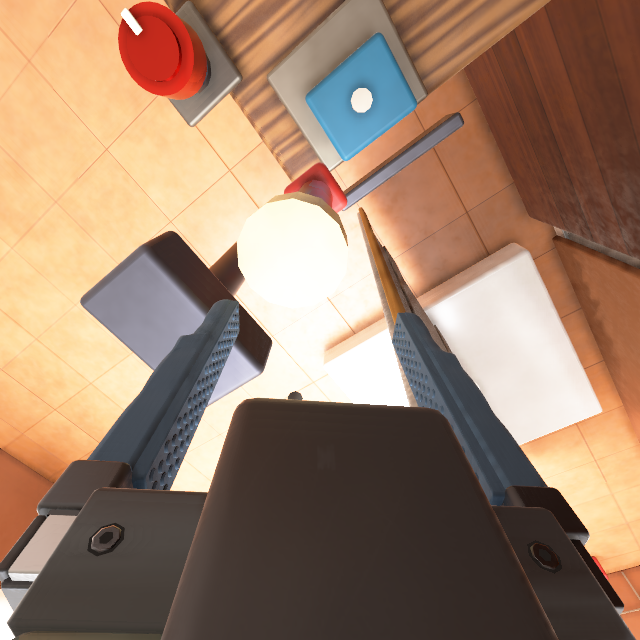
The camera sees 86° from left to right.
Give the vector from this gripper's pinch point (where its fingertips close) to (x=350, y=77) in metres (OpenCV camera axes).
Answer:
(0.040, -0.311, 0.271)

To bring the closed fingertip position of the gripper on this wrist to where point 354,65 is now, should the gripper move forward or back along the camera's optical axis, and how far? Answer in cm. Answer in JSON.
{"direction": "forward", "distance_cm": 26.5}

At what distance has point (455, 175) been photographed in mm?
1284

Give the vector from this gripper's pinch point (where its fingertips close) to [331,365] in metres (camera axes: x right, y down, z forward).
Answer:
(0.053, 0.204, 1.378)

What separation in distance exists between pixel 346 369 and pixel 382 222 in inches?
25.70

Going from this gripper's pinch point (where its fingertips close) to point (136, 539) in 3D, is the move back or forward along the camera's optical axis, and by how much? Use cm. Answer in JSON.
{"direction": "back", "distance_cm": 11.7}

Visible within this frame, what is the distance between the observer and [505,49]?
840mm

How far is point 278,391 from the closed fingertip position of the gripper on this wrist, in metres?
1.681

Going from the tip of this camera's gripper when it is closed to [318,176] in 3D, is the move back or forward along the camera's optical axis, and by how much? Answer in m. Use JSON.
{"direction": "forward", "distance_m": 0.170}

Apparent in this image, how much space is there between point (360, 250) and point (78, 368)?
1.562 meters

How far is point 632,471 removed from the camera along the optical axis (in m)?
1.945

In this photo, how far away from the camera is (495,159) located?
49.36 inches

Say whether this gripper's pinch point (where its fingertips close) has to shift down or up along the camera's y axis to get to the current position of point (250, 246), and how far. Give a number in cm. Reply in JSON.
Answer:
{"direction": "up", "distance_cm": 3.7}

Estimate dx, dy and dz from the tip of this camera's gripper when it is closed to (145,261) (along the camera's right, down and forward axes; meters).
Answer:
(-0.091, -0.032, 0.012)

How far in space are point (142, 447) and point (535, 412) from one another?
6.267 feet

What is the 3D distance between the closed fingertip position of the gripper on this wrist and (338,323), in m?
1.427

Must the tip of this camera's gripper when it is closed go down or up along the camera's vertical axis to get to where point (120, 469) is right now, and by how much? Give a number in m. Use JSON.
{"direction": "down", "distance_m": 0.030}

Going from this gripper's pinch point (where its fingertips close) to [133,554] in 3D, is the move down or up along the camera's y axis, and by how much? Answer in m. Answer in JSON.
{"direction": "down", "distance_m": 0.033}

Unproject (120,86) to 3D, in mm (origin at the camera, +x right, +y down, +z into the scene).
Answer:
(-698, -817, 1201)

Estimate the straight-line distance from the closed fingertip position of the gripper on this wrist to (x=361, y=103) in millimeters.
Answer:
398
